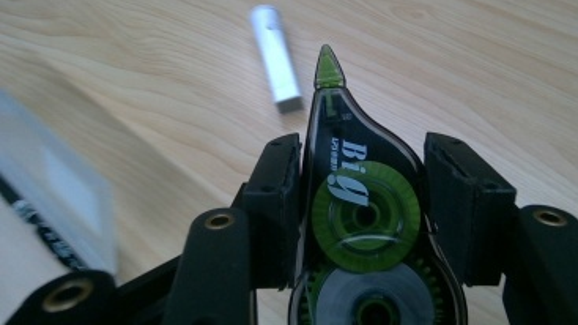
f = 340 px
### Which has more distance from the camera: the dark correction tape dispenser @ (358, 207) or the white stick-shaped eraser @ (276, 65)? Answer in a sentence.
Comparing the white stick-shaped eraser @ (276, 65) with the dark correction tape dispenser @ (358, 207), the object at greater depth is the white stick-shaped eraser.

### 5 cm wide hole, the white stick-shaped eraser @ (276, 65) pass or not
yes

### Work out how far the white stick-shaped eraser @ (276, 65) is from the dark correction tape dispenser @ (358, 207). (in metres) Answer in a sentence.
The segment joining the white stick-shaped eraser @ (276, 65) and the dark correction tape dispenser @ (358, 207) has a length of 0.180 m.

